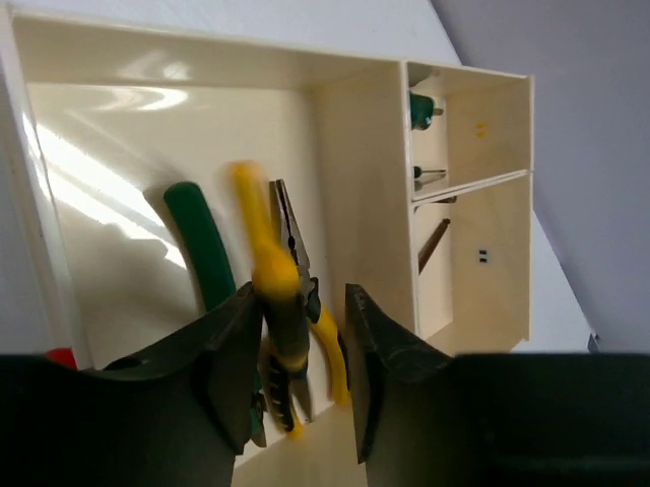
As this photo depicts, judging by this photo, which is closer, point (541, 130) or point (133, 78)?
point (133, 78)

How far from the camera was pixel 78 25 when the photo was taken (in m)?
0.11

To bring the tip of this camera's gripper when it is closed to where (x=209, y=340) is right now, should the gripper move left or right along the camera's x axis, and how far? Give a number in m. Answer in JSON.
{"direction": "left", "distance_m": 0.019}

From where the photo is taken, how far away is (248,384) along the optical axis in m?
0.12

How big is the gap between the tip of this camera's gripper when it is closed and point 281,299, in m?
0.009

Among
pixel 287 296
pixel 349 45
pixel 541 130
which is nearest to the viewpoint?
pixel 287 296

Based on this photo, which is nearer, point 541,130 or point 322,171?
point 322,171

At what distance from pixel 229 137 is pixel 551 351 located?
651 millimetres

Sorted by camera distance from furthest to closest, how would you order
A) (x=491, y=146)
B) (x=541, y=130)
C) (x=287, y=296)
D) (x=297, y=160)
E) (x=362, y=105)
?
(x=541, y=130), (x=491, y=146), (x=297, y=160), (x=362, y=105), (x=287, y=296)

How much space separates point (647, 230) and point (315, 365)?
1.562 ft

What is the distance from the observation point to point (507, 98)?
0.32m

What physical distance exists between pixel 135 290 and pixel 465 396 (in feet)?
0.61

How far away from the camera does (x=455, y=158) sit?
363 millimetres

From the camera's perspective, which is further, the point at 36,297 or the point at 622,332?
the point at 622,332

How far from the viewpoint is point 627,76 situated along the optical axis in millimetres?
327

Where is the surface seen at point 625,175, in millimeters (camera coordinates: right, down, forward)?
(329, -78, 422)

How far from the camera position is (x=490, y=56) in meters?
0.36

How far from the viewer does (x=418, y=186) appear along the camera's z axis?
0.33 m

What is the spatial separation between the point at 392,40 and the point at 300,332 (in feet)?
0.82

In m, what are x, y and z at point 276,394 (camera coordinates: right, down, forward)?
(-0.025, 0.091, 0.247)

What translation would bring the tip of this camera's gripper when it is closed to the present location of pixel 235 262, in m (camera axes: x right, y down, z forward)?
(-0.041, -0.008, 0.077)

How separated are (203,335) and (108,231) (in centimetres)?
11.4

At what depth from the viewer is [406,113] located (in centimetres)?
20.5

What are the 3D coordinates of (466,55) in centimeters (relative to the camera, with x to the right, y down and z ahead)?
(14.0, -18.0, 37.1)

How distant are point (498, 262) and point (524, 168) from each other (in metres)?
0.09

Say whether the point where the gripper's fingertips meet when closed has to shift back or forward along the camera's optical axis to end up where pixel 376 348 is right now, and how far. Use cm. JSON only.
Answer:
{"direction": "back", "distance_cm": 6.5}

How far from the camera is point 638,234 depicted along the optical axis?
1.654ft
